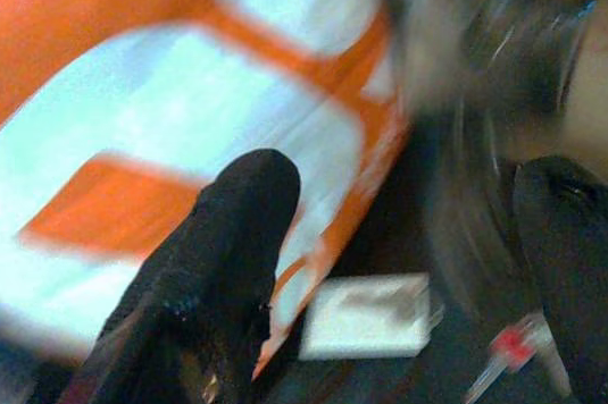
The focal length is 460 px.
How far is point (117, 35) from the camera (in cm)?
18.5
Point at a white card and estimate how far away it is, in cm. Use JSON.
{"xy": [374, 316], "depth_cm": 31.7}
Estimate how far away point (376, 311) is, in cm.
31.9
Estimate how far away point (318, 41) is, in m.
0.27
